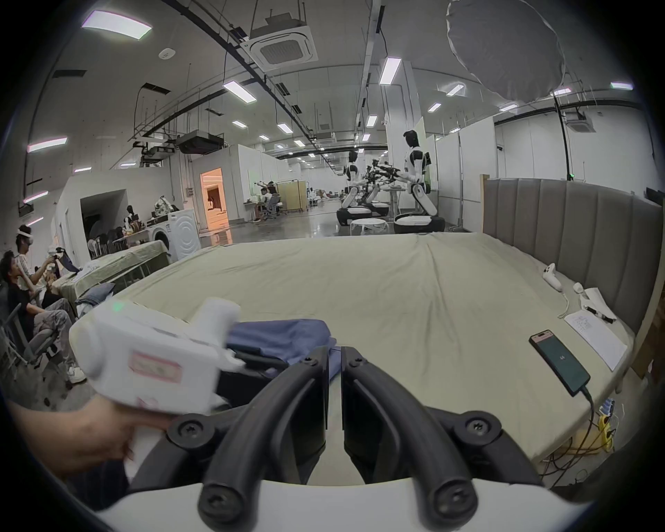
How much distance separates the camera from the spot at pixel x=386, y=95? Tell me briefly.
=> The camera is 4.52m from the spot at pixel x=386, y=95.
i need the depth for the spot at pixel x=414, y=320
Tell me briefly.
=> I'd say 0.37m.
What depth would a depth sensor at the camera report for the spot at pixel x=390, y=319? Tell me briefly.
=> Estimated at 0.38m.
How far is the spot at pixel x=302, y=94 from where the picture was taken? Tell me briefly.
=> Roughly 5.69m from the viewpoint.
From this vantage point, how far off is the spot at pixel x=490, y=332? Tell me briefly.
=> About 0.29m from the camera.
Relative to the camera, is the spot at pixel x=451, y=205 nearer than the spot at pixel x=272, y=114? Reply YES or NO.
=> YES.
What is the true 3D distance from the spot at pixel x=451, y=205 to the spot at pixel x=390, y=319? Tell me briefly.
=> It comes to 3.84m.
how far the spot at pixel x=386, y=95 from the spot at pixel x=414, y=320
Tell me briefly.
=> Best guess: 7.03m.
